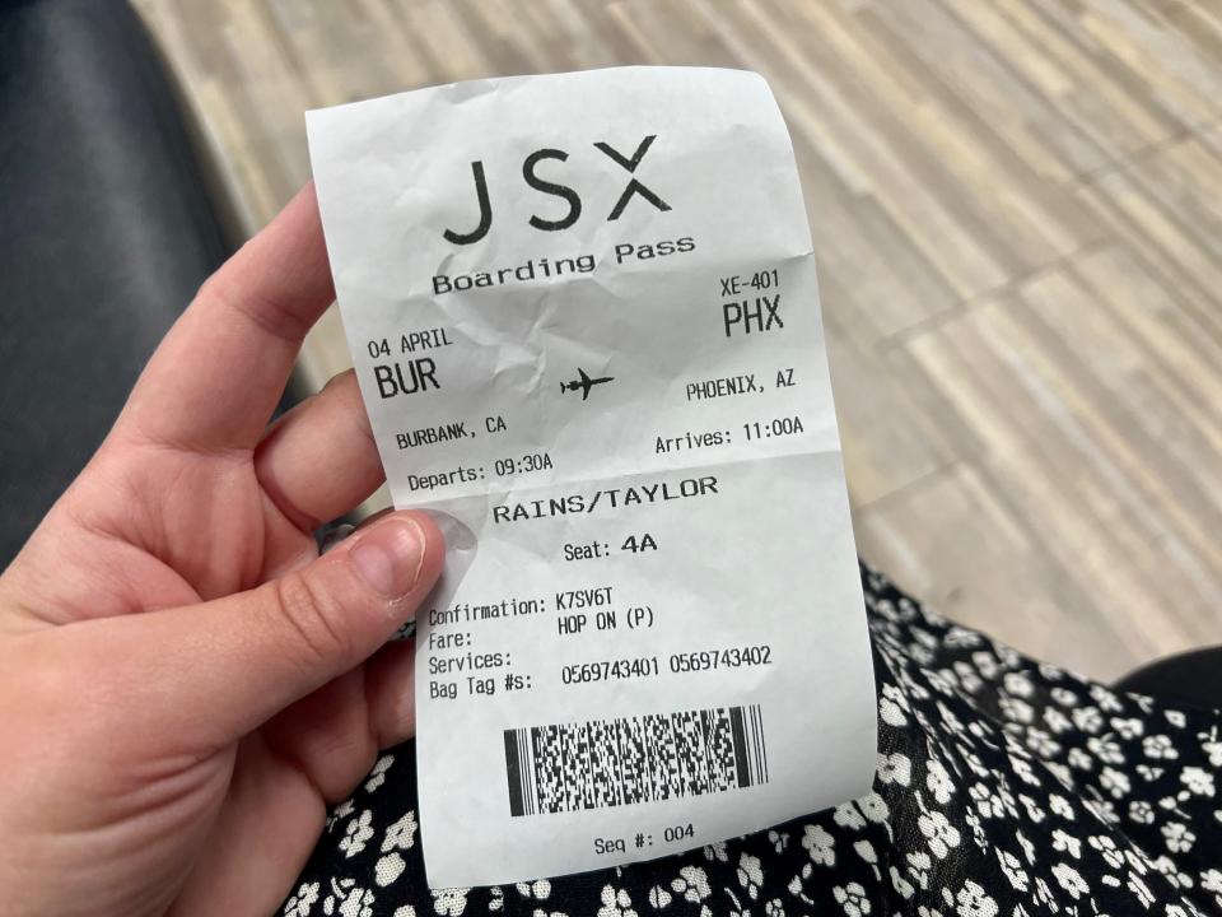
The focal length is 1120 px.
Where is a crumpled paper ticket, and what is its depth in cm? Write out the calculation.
Pixel: (606, 462)
Opposite edges: (542, 80), (670, 851)
Span in the image = sqrt((670 - 542)^2 + (851 - 80)^2) = 782 px
True span: about 13.3 cm
Depth = focal length * true span / span in the image = 1120 * 13.3 / 782 = 19.0 cm
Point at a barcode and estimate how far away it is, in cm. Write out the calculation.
Pixel: (633, 758)
Opposite edges: (508, 773), (763, 743)
Span in the image = sqrt((763 - 508)^2 + (773 - 743)^2) = 257 px
True span: about 4.4 cm
Depth = focal length * true span / span in the image = 1120 * 4.4 / 257 = 19.2 cm
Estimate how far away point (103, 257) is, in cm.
28.1
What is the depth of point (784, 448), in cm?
19.0
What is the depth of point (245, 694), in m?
0.183
